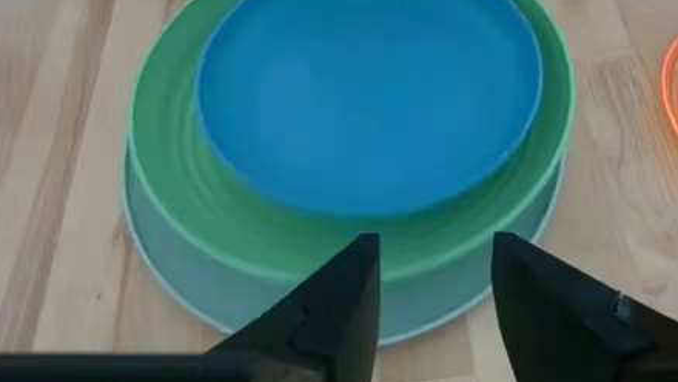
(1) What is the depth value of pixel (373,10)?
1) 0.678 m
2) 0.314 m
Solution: 2) 0.314 m
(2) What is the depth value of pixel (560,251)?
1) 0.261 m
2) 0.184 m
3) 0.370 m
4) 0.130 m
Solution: 1) 0.261 m
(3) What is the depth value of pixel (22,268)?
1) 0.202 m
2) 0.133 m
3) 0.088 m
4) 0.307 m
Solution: 4) 0.307 m
